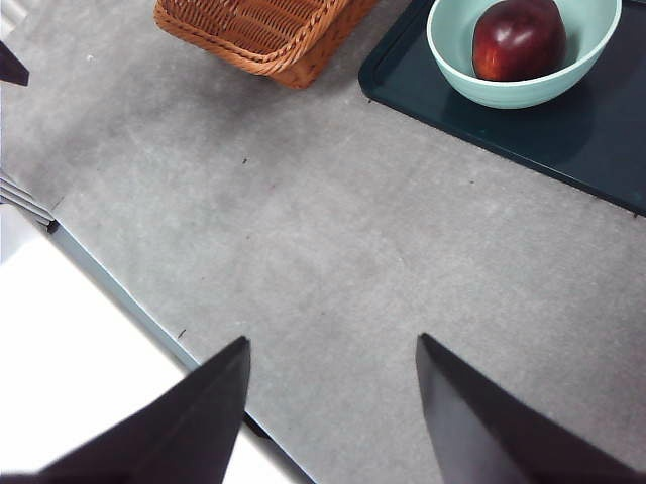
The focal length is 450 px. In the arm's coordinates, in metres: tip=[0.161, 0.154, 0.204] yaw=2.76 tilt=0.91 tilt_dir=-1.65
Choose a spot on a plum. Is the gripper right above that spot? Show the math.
Plum: at (520, 39)
Going straight down, the gripper lands at: (439, 422)
Gap right in the image ≈ 0.085 m
Gap up in the image ≈ 0.224 m
Image right, in the arm's axes = (cos(yaw), sin(yaw)) = (cos(2.76), sin(2.76)) = (-0.928, 0.372)
Image up, in the arm's axes = (-sin(yaw), cos(yaw)) = (-0.372, -0.928)
Move = gap right × image right + gap up × image up = 0.085 × (-0.928, 0.372) + 0.224 × (-0.372, -0.928) = (-0.162, -0.176) m
Target = tip + move = (0.161, 0.154) + (-0.162, -0.176) = (-0.001, -0.022) m
Distance to move = √((-0.162)² + (-0.176)²) = 0.239 m
Lined up (within 0.02 m)? 0.239 ≥ 0.02, so no
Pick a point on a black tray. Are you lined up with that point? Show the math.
Black tray: at (565, 131)
Going straight down, the gripper lands at: (439, 422)
Gap right in the image ≈ 0.108 m
Gap up in the image ≈ 0.187 m
Image right, in the arm's axes = (cos(yaw), sin(yaw)) = (cos(2.76), sin(2.76)) = (-0.928, 0.372)
Image up, in the arm's axes = (-sin(yaw), cos(yaw)) = (-0.372, -0.928)
Move = gap right × image right + gap up × image up = 0.108 × (-0.928, 0.372) + 0.187 × (-0.372, -0.928) = (-0.170, -0.133) m
Target = tip + move = (0.161, 0.154) + (-0.170, -0.133) = (-0.009, 0.021) m
Distance to move = √((-0.170)² + (-0.133)²) = 0.216 m
Lined up (within 0.02 m)? 0.216 ≥ 0.02, so no
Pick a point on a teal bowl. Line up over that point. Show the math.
Teal bowl: at (524, 93)
Going straight down, the gripper lands at: (439, 422)
Gap right in the image ≈ 0.081 m
Gap up in the image ≈ 0.188 m
Image right, in the arm's axes = (cos(yaw), sin(yaw)) = (cos(2.76), sin(2.76)) = (-0.928, 0.372)
Image up, in the arm's axes = (-sin(yaw), cos(yaw)) = (-0.372, -0.928)
Move = gap right × image right + gap up × image up = 0.081 × (-0.928, 0.372) + 0.188 × (-0.372, -0.928) = (-0.145, -0.144) m
Target = tip + move = (0.161, 0.154) + (-0.145, -0.144) = (0.016, 0.010) m
Distance to move = √((-0.145)² + (-0.144)²) = 0.204 m
Lined up before the move (within 0.02 m)? 0.204 ≥ 0.02, so no
